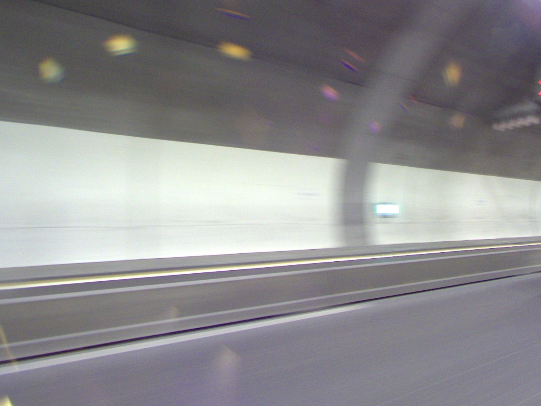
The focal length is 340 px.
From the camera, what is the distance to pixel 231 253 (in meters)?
9.63

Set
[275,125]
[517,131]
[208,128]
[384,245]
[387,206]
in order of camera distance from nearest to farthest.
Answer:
[208,128], [275,125], [384,245], [387,206], [517,131]

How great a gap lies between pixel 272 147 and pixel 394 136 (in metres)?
4.82

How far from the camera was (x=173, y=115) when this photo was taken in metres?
8.89

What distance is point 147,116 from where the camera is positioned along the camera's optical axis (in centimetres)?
861

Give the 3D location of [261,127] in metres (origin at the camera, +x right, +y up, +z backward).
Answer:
(-0.24, 2.10, -9.90)

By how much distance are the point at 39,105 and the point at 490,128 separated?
610 inches

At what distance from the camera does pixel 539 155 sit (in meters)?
16.6

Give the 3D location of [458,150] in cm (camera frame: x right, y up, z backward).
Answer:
(801, 216, -1393)

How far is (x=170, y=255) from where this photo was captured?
9037mm

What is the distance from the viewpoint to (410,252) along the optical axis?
10.6 metres

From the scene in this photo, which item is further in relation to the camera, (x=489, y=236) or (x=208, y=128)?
(x=489, y=236)

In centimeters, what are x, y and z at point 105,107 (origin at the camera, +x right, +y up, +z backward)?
(-380, 213, -819)

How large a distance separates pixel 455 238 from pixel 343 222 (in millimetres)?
6202

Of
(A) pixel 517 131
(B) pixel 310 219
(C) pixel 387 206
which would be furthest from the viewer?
(A) pixel 517 131

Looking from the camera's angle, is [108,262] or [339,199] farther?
[339,199]

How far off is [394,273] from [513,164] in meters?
14.8

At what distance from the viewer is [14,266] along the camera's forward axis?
7528 mm

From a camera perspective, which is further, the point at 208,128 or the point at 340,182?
the point at 340,182

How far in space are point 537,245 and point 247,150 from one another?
7.31 meters

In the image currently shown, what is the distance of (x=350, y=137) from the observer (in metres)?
11.4

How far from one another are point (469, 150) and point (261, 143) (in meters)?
9.77

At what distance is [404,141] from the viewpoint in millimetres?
12397
